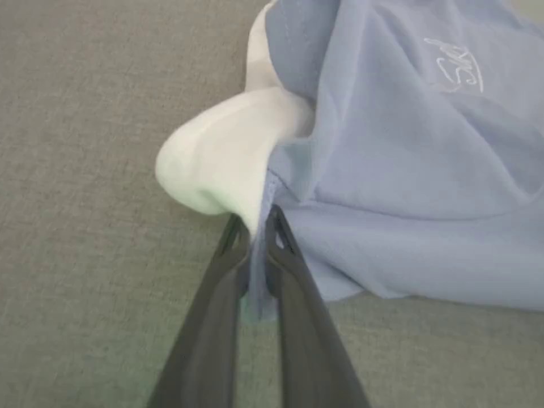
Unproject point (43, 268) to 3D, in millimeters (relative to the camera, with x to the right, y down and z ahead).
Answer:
(-116, 33, 129)

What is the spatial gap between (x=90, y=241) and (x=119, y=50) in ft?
0.457

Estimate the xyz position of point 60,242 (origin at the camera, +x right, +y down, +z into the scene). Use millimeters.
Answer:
(-111, 21, 135)

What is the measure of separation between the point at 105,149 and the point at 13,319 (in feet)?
0.326

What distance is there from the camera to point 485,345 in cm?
14.2

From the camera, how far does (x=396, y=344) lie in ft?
0.453

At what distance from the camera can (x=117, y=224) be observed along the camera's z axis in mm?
142

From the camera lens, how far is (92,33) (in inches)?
7.40

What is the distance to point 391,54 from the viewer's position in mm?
144

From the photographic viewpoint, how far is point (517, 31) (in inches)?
8.76

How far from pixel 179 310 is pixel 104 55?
7.14 inches

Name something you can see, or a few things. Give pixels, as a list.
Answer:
- white collar (219, 158)

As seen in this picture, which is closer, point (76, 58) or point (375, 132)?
point (375, 132)

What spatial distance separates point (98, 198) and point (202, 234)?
6.4 centimetres

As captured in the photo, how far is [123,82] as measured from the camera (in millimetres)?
175

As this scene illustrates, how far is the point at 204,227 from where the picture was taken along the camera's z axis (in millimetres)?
144

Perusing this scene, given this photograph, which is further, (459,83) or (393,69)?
(459,83)

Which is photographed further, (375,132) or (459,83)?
(459,83)
